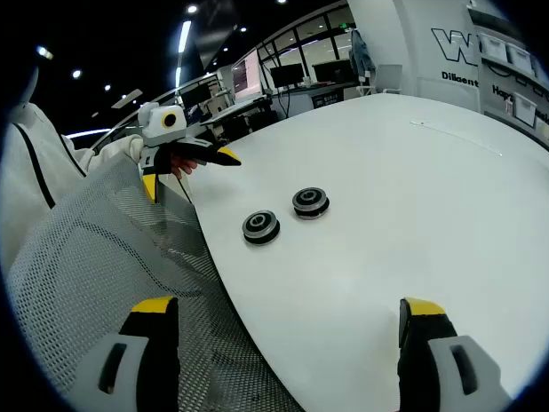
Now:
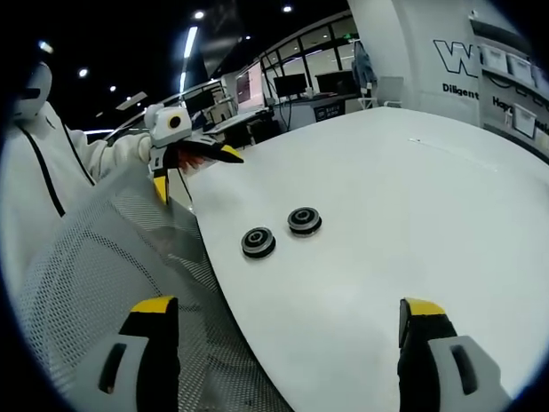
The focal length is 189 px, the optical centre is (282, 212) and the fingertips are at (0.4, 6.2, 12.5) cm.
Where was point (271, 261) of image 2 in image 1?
[274, 246]
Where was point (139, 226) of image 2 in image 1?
[134, 218]
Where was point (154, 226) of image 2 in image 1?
[150, 220]
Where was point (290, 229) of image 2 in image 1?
[295, 211]
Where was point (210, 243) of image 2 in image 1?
[208, 234]
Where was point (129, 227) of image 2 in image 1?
[123, 217]
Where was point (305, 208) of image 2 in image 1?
[311, 188]
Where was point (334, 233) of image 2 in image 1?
[342, 214]
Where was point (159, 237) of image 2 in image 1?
[158, 232]
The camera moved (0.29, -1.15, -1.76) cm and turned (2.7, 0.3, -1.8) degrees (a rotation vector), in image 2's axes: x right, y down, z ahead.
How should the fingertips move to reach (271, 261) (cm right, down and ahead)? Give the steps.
Match in image 1: (274, 246)
Lens distortion: small
With the camera's turn undone = (274, 246) rotated by (-2.7, -0.3, 1.8) degrees = (272, 255)
Shift in y = 255 − 261 = -6 px, too small to triangulate
Depth ≈ 22.4 cm
Right of the camera = (x − centre x) × depth ÷ focal length = (271 − 282) × 22.4 ÷ 189 = -1.3 cm
Down from the camera = (y − centre y) × depth ÷ focal length = (261 − 212) × 22.4 ÷ 189 = 5.8 cm
From the fingertips = (right, down, depth) − fingertips = (-1.3, 5.8, 22.4) − (0.4, 6.2, 12.5) = (-1.7, -0.4, 9.9) cm
Between the fingers? no
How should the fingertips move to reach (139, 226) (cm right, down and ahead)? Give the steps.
Match in image 1: (134, 218)
Lens distortion: too large to triangulate
Depth ≈ 20.3 cm
Right of the camera ≈ -19.7 cm
Down from the camera ≈ 1.9 cm
From the fingertips = (right, down, depth) − fingertips = (-19.7, 1.9, 20.3) − (0.4, 6.2, 12.5) = (-20.1, -4.3, 7.8) cm
Between the fingers? no
